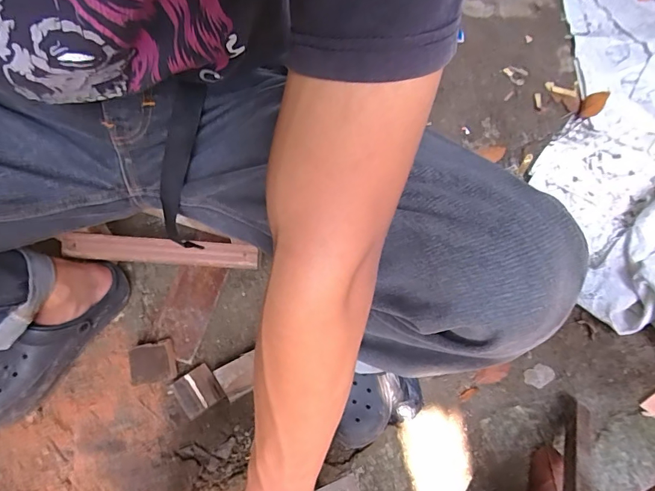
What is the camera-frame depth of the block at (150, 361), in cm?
65.4
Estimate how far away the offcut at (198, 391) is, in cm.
65.5
